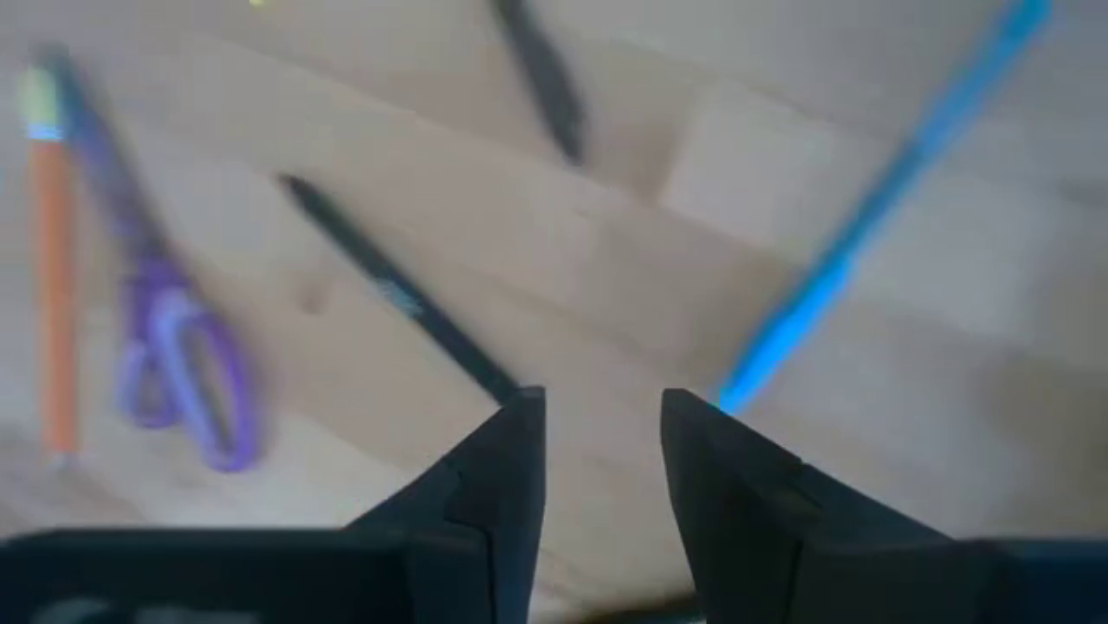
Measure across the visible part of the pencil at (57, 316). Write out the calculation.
True size ≈ 20.0 cm
Edge pixels: (41, 68), (67, 460)
Apparent size = sqrt((67 - 41)^2 + (460 - 68)^2) = 393 px
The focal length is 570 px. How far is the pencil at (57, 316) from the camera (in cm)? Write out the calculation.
Depth = focal length * true size / apparent size = 570 * 20.0 / 393 = 29.0 cm
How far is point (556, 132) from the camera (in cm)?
20.3
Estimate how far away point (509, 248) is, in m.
0.215
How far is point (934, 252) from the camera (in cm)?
17.7
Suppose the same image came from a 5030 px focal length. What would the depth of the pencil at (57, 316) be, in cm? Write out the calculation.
Depth = focal length * true size / apparent size = 5030 * 20.0 / 393 = 256.0 cm
